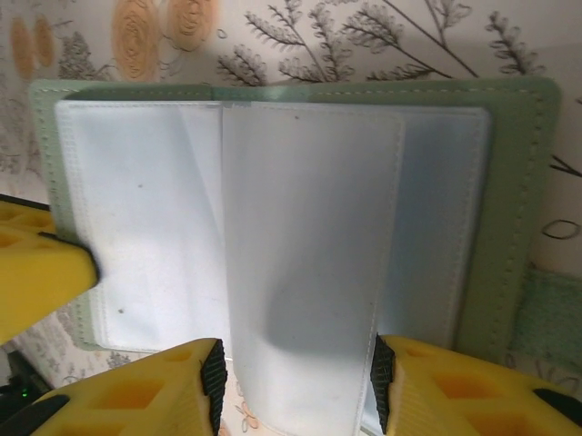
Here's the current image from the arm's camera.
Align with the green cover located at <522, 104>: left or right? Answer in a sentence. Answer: For alignment with the green cover located at <522, 104>, the direction of travel is right.
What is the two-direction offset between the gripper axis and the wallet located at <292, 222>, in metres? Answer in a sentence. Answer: The alignment correction needed for the wallet located at <292, 222> in gripper coordinates is 0.001 m to the left and 0.031 m up.
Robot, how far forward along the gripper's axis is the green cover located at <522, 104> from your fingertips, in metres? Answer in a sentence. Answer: Looking down the gripper's axis, the fingertips are behind the green cover located at <522, 104> by 0.008 m.
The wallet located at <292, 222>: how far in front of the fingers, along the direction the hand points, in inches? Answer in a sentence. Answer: The forward offset of the wallet located at <292, 222> from the gripper's fingertips along the approach axis is 0.5 in.
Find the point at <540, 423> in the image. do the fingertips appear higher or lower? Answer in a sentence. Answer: In the image, the fingertips appear higher than the point at <540, 423>.
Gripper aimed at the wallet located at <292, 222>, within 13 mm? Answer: No
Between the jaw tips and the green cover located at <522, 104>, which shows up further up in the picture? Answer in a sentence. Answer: In the picture, the green cover located at <522, 104> appears further up.
